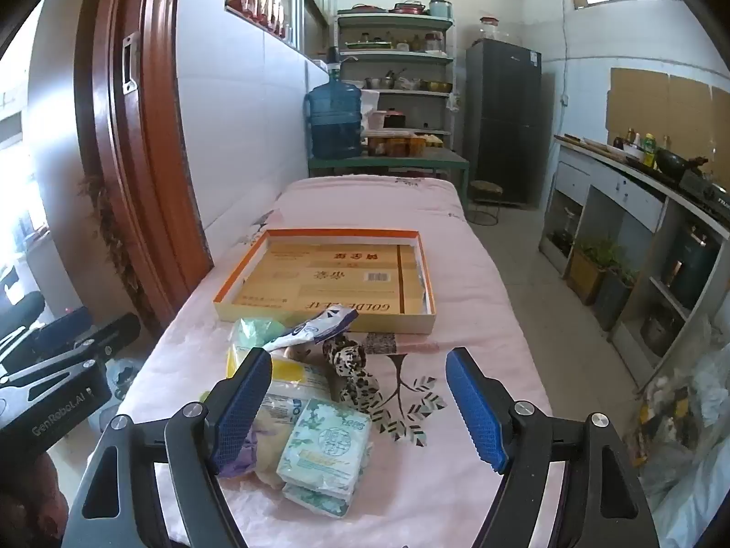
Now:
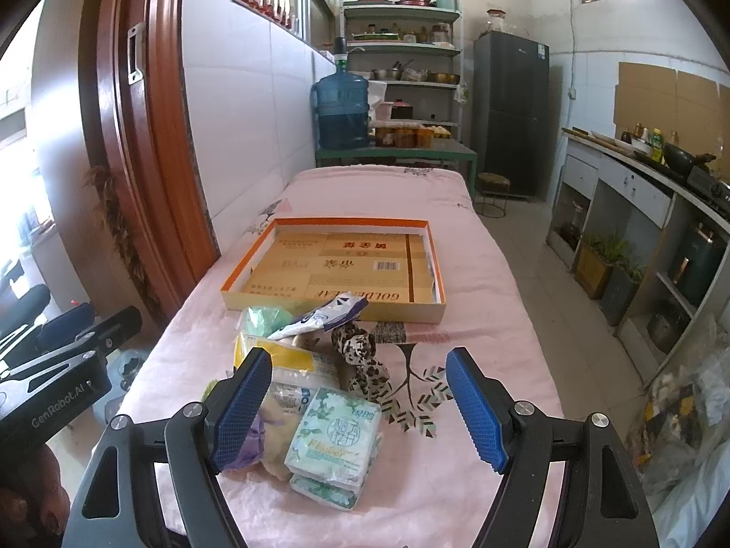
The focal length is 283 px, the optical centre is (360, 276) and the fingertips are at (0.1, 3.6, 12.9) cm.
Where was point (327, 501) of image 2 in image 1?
[319, 509]
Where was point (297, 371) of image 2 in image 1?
[289, 382]
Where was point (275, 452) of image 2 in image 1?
[267, 461]
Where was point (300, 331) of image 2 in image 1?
[291, 343]
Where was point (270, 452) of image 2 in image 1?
[262, 462]
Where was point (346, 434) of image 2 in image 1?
[337, 444]
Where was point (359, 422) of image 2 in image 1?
[349, 432]
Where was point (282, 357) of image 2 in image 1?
[273, 368]
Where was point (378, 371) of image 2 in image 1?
[368, 382]
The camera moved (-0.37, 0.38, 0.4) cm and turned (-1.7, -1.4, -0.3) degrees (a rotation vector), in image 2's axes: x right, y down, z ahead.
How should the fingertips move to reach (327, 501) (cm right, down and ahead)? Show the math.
In image 1: (319, 509)
Lens distortion: too large to triangulate
Depth ≈ 16.0 cm
Right of the camera ≈ -2.5 cm
Down from the camera ≈ 16.7 cm
From the fingertips = (right, down, depth) − fingertips = (-2.5, 16.7, 16.0) − (0.1, 3.6, 12.9) = (-2.6, 13.1, 3.1) cm
Between the fingers? no
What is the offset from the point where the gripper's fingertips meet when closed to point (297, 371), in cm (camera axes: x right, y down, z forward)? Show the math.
In image 1: (289, 382)
Lens distortion: small
Corrected for the turn = (289, 382) rotated by (1.7, 1.4, 0.3) degrees = (296, 372)
Shift in x = 296 − 297 = -1 px, too small to triangulate
Depth ≈ 24.2 cm
Right of the camera ≈ -5.7 cm
Down from the camera ≈ 8.6 cm
From the fingertips = (right, down, depth) − fingertips = (-5.7, 8.6, 24.2) − (0.1, 3.6, 12.9) = (-5.8, 5.0, 11.3) cm
Between the fingers? no
